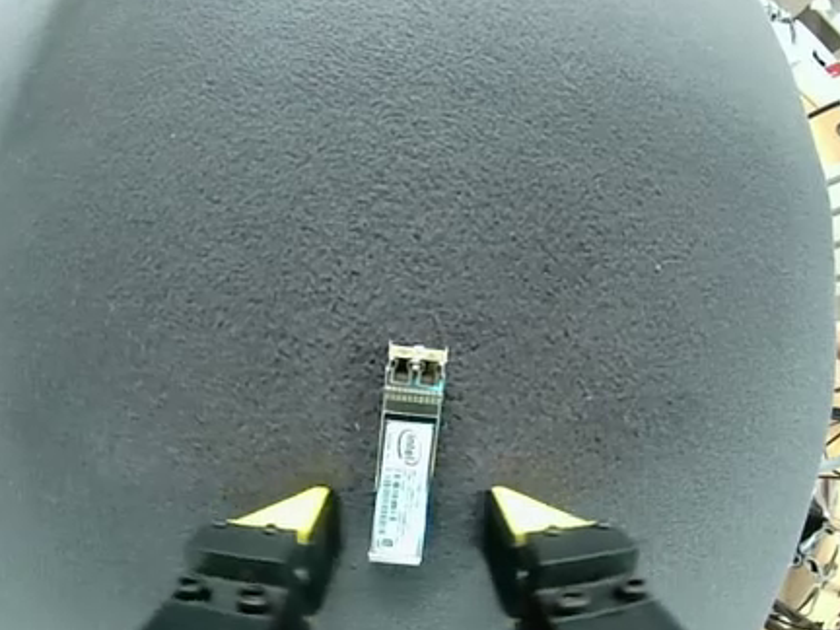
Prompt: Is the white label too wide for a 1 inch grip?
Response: no

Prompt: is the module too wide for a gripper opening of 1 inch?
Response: no

